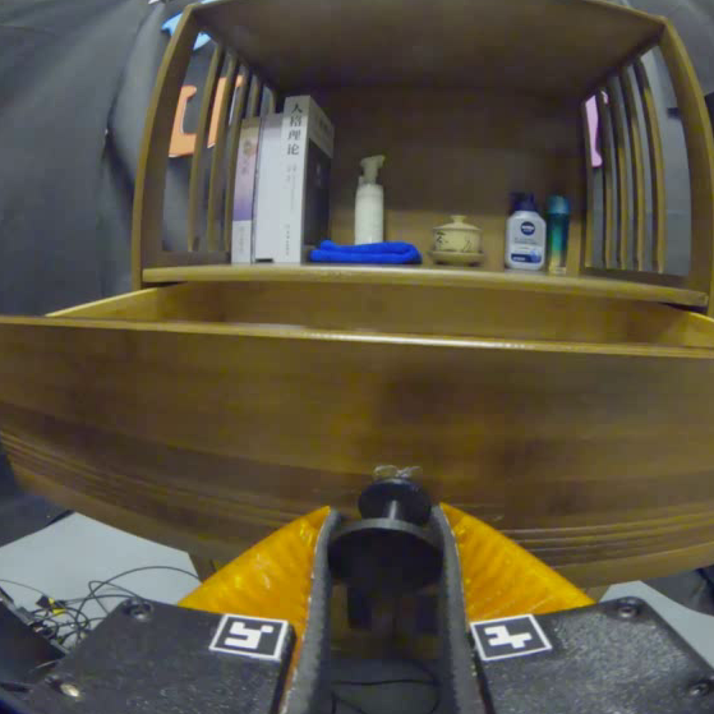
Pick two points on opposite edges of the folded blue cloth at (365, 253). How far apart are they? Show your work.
Physical size ≈ 14.5 cm
Opposite edges: (311, 252), (420, 254)
Size in the image = √((420 - 311)² + (254 - 252)²) = 109 px
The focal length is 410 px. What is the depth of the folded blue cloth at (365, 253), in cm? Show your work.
Depth = focal length · physical size / size in the image = 410 · 14.5 / 109 = 54.5 cm
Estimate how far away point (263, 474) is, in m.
0.148
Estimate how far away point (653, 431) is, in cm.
14.0
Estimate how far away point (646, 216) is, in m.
0.437
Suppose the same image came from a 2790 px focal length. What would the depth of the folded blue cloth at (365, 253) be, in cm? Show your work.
Depth = focal length · physical size / size in the image = 2790 · 14.5 / 109 = 371.1 cm
